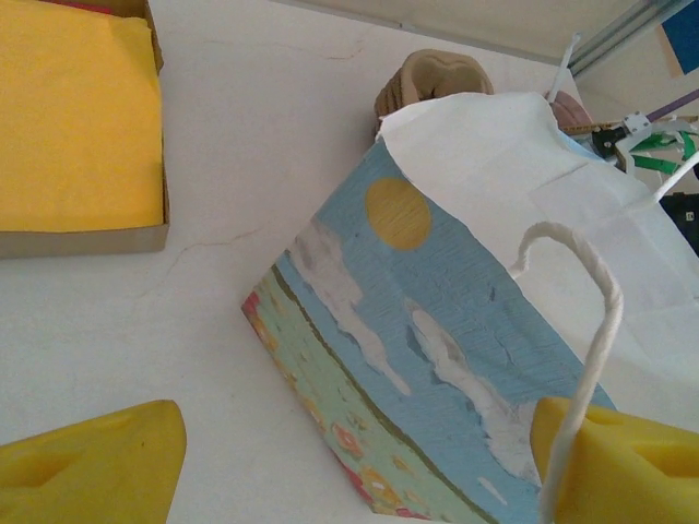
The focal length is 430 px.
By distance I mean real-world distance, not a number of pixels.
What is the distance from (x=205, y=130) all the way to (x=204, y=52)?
0.09 metres

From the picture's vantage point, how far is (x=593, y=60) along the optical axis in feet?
2.57

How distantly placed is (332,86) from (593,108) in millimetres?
576

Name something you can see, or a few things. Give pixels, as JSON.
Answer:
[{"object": "white string handle", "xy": [605, 334]}]

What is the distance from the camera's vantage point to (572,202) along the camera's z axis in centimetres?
21.6

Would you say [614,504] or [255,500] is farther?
[255,500]

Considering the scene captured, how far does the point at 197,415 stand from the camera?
1.088 feet

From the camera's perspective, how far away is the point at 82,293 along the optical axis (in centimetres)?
32.0

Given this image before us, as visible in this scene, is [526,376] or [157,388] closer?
[526,376]

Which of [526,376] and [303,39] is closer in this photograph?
[526,376]

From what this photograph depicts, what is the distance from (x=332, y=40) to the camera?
52.0 cm

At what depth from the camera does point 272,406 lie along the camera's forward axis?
360mm

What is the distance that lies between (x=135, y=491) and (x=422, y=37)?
653 millimetres

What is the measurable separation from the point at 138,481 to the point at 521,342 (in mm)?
127

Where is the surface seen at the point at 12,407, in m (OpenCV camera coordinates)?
(-0.224, 0.097, 0.282)

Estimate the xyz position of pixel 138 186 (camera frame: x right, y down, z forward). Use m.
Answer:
(-0.165, -0.058, 0.331)

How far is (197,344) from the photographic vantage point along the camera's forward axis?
347 mm

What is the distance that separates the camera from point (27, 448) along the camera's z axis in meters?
0.07
